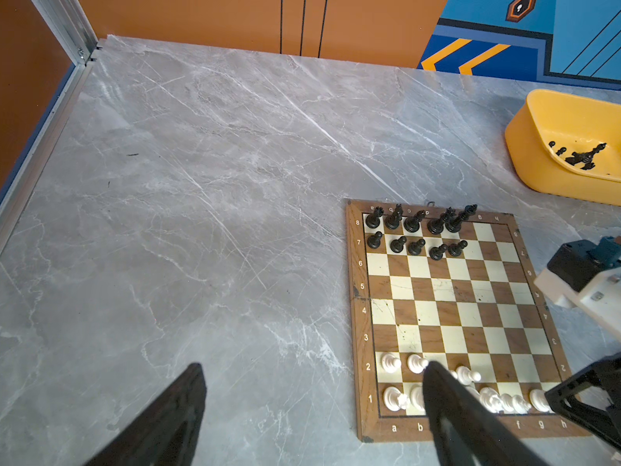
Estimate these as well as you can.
Which way is the white pawn at pixel (416, 363) from the fingertips, left or right, and how far? (in cm)
Answer: right 10.3 cm
For alignment with the board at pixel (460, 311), what lateral step should the arm take? (in cm)
Answer: right 16.8 cm
Robot, how far forward along the approach axis is the board from your fingertips? (in cm)
Answer: around 16.2 cm
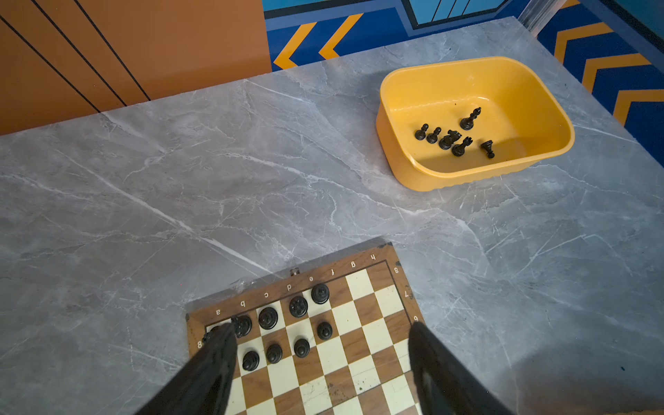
Which way is the yellow bin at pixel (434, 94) from the fingertips, left or right, and how far? (in cm)
Answer: right 18.1 cm
For alignment with the board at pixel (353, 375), what lateral step should the arm take? (in cm)
Answer: right 3.2 cm
Robot, how far forward along the approach axis is the board from your fingertips? (in cm)
Answer: around 7.4 cm
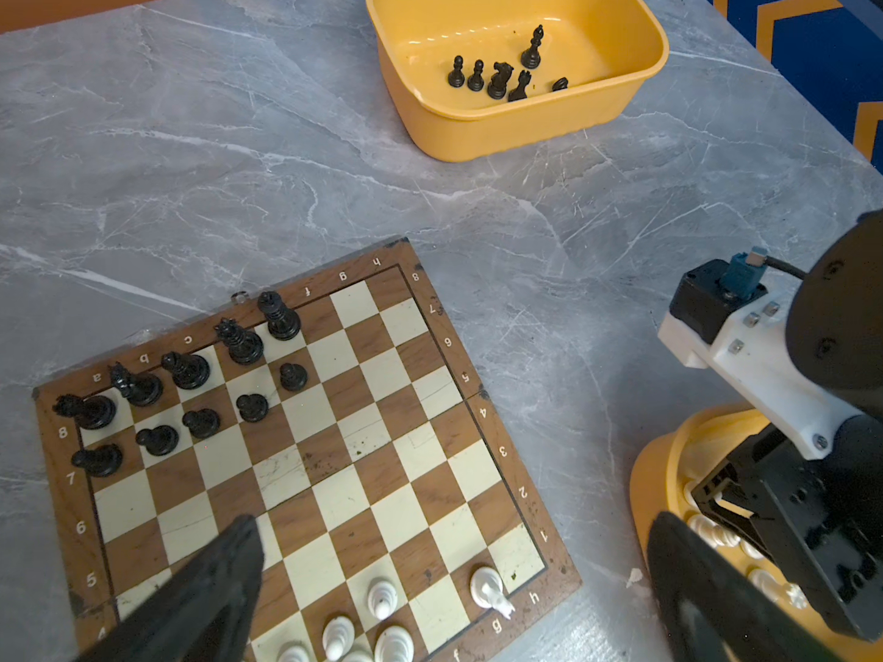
Which way is the white pawn at pixel (339, 629) from the fingertips, left or right, and how far? (in cm)
Answer: left 5.9 cm
For alignment with the yellow bin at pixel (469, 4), what lateral step should the arm take? (in cm)
Answer: right 1.8 cm
Robot, how far forward along the approach axis is the board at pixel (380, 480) from your fingertips? (in cm)
Answer: around 11.4 cm
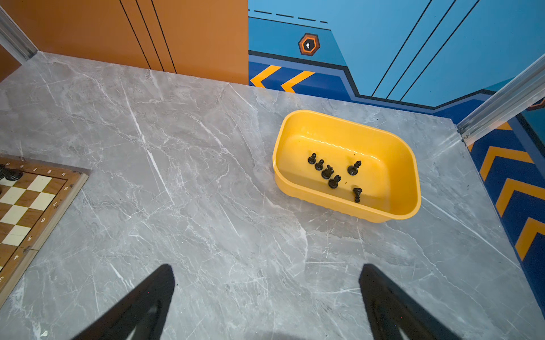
Which way is the board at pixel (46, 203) from the fingertips, left or right, and how far? (in cm)
Answer: left 34.8 cm
For alignment with the yellow bin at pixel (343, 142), what lateral step should the arm take? (in cm)
Answer: right 16.8 cm
Robot, how far forward along the approach axis is the board from your fingertips? (in cm)
Answer: around 18.8 cm
